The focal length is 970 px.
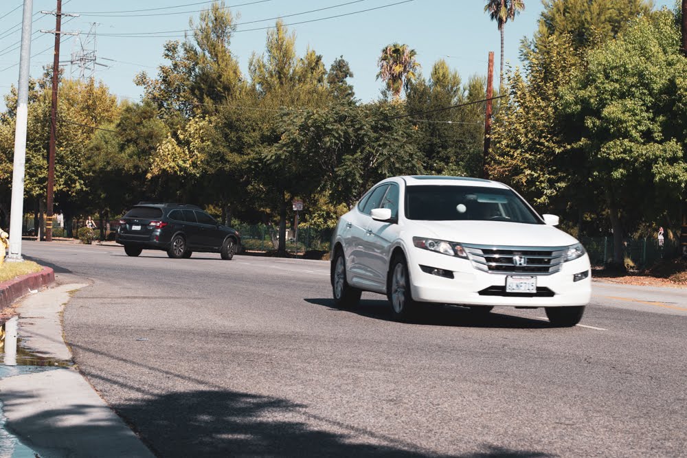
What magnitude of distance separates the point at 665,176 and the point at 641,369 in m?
19.3

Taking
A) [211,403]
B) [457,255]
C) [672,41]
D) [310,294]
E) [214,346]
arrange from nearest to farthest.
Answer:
[211,403] → [214,346] → [457,255] → [310,294] → [672,41]

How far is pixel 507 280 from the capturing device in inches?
412

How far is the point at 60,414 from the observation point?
18.1 ft

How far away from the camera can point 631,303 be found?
16641 millimetres

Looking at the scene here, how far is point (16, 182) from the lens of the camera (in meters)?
19.5

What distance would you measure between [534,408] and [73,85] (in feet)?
252

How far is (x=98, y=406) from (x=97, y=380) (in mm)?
972

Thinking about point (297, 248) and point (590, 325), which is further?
point (297, 248)

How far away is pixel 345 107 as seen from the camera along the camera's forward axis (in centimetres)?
4481

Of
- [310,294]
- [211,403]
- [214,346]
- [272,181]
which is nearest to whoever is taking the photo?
[211,403]

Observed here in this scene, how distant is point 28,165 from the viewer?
63750 millimetres

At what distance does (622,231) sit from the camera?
48.4 metres

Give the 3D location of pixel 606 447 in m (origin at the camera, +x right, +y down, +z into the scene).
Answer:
(1.36, 1.13, 4.98)

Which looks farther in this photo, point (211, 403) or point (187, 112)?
point (187, 112)

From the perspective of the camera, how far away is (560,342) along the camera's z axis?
31.3 feet

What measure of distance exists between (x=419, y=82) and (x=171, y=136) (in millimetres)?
15872

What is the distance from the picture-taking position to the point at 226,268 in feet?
80.5

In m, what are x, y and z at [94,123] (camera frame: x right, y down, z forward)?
(-19.41, -8.25, 75.31)

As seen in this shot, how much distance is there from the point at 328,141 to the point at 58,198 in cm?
3577

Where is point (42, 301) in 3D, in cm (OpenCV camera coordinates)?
(-402, 97, 1294)

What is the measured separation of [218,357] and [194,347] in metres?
0.68

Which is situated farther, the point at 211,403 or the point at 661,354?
the point at 661,354
